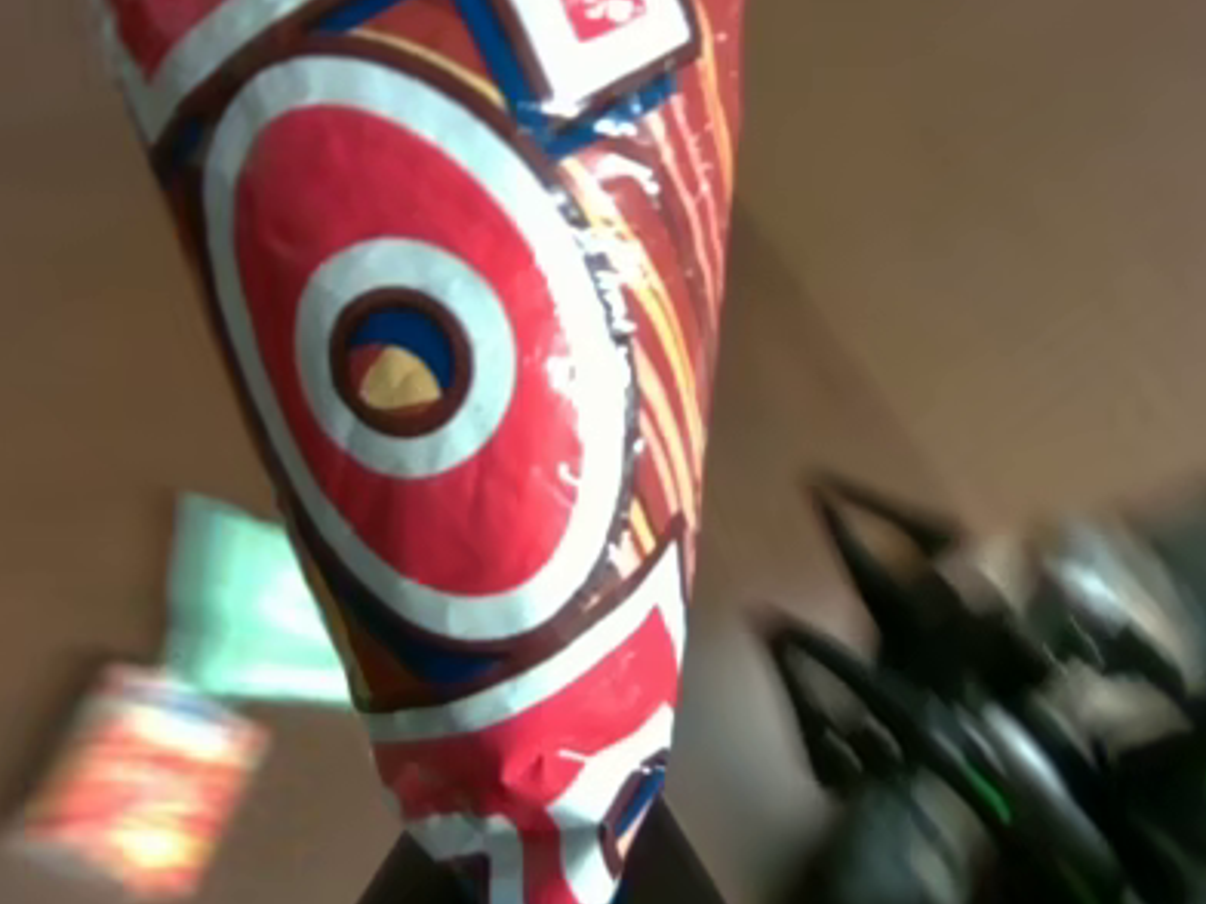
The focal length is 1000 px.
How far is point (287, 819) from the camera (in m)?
0.428
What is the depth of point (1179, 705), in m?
0.403
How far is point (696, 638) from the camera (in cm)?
65.3
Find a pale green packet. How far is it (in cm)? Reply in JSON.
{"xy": [253, 653], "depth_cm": 44.3}
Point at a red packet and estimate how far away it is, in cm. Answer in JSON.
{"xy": [130, 807], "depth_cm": 36.9}
